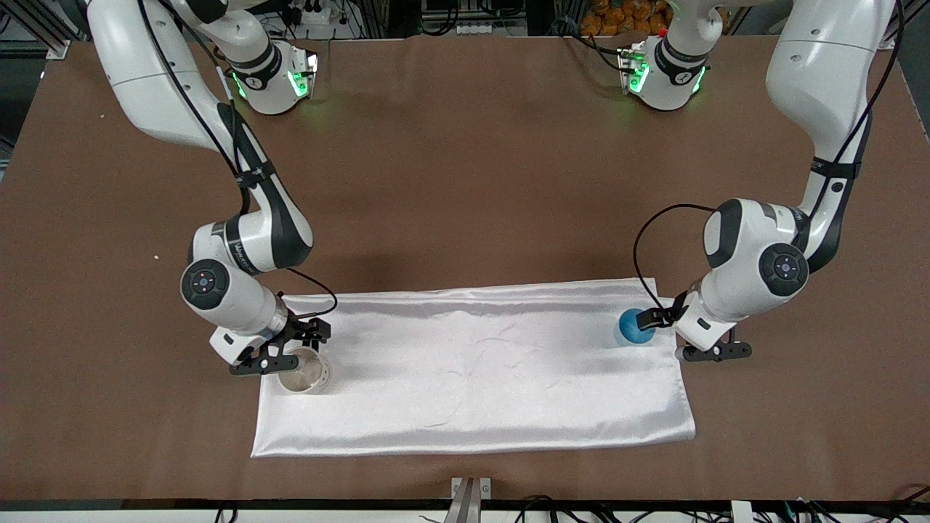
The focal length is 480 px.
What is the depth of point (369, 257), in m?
1.135
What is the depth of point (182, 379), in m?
1.043
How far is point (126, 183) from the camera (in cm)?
120.8
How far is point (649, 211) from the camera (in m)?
1.152
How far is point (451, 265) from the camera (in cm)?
112.1
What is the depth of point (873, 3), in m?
0.557
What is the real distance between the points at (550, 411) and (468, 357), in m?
0.204
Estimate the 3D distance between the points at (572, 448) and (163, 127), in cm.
89.3
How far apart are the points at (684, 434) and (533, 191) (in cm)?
62.6
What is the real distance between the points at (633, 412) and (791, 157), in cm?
77.3
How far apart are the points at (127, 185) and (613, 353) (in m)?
1.247
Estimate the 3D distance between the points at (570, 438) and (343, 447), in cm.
46.3
